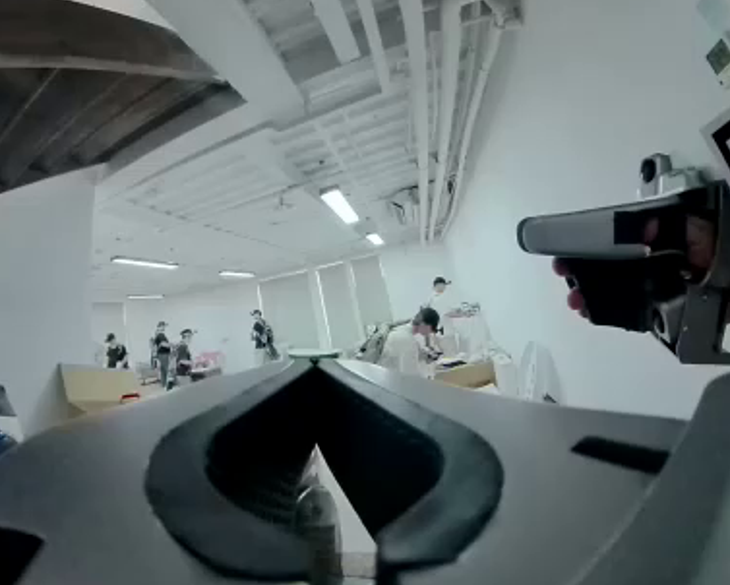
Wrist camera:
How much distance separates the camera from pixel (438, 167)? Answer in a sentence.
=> Relative to the camera, pixel (438, 167) sits at a depth of 2.39 m.
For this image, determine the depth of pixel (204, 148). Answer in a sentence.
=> Pixel (204, 148) appears at a camera distance of 1.47 m.
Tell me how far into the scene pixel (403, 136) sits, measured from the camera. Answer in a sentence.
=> From where the picture was taken, pixel (403, 136) is about 2.37 m away.
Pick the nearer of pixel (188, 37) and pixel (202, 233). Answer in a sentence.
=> The nearer to the camera, of pixel (188, 37) and pixel (202, 233), is pixel (188, 37).
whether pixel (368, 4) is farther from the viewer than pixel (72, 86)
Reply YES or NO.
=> YES
